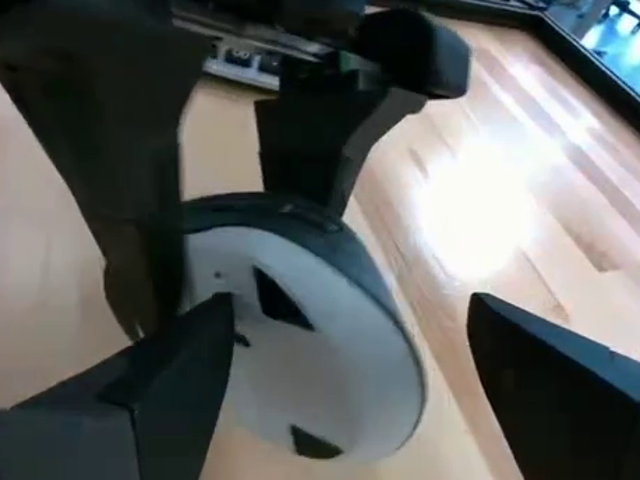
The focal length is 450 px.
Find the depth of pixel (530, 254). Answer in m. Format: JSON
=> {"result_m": 0.267}
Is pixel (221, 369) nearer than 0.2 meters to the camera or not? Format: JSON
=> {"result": true}
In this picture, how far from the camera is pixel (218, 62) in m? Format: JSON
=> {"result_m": 0.282}
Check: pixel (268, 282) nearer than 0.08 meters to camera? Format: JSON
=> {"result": false}
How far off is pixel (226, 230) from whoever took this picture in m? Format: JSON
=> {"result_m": 0.104}
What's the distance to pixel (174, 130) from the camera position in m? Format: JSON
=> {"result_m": 0.096}
